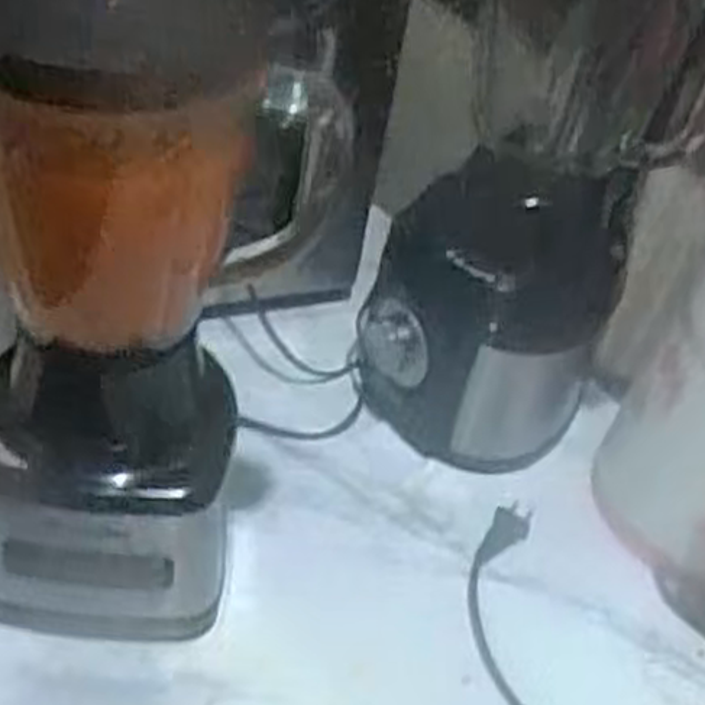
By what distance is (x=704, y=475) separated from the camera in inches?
29.39

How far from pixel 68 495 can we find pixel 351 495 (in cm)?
25.1

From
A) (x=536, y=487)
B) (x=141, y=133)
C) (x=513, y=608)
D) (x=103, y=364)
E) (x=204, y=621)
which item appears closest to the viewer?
(x=141, y=133)

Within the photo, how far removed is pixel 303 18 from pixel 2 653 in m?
0.486

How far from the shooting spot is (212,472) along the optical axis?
62.5 cm

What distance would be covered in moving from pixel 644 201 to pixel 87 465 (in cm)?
47.5

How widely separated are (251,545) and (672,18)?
424 mm

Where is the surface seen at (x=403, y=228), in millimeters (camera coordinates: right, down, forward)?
(37, -92, 852)

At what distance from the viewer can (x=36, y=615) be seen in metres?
0.681

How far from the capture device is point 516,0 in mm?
791

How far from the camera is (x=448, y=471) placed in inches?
33.09

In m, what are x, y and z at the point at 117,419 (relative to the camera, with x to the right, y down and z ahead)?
(-0.131, 0.037, 0.624)

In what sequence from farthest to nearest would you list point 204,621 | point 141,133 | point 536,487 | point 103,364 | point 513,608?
point 536,487 > point 513,608 > point 204,621 > point 103,364 > point 141,133

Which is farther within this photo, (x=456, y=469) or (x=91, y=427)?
(x=456, y=469)

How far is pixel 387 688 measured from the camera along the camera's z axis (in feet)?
2.305

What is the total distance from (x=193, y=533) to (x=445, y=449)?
0.886ft

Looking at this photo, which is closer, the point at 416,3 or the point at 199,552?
the point at 199,552

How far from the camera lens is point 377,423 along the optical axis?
859mm

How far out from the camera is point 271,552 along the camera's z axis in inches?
30.39

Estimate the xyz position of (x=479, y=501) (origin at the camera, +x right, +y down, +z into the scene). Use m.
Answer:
(0.093, 0.109, 0.824)

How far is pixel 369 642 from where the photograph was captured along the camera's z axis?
2.392ft

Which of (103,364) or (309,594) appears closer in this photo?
(103,364)

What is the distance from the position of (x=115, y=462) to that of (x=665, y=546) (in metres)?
0.386
